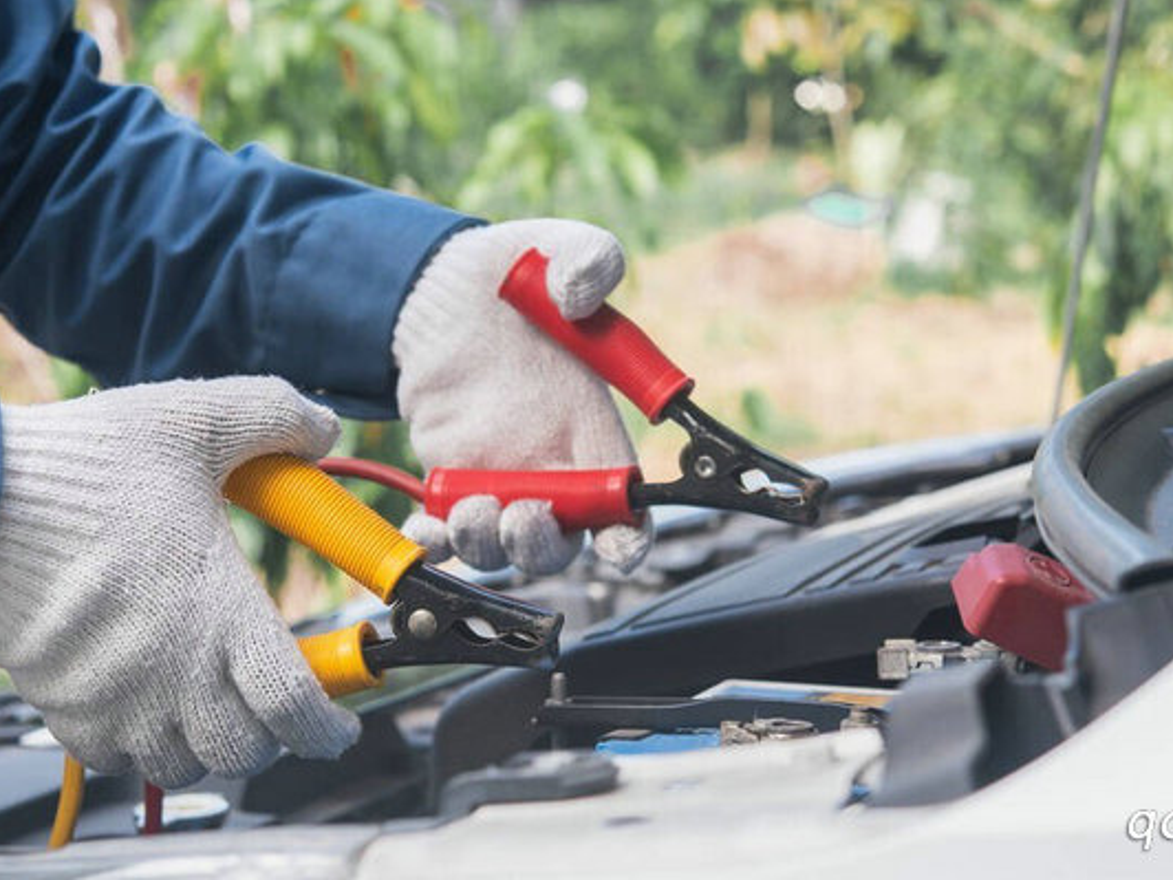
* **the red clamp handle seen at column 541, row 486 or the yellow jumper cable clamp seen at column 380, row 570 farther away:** The red clamp handle
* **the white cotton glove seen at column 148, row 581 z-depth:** 36 inches
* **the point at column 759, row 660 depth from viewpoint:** 44 inches
